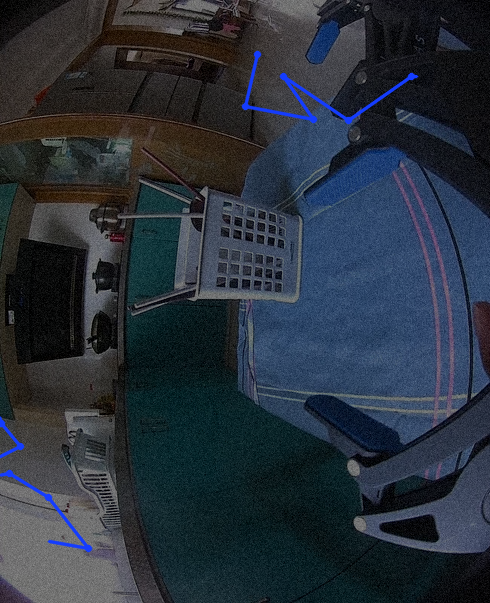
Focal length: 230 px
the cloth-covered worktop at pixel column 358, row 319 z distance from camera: 24.5 cm
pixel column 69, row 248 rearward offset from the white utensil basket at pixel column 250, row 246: 114.9 cm
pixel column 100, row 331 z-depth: 139.1 cm
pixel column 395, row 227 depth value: 19.8 cm
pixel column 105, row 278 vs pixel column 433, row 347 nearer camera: Pixel column 433, row 347
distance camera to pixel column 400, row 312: 19.5 cm
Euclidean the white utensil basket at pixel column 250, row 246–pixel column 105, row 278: 151.4 cm
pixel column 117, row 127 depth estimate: 78.5 cm
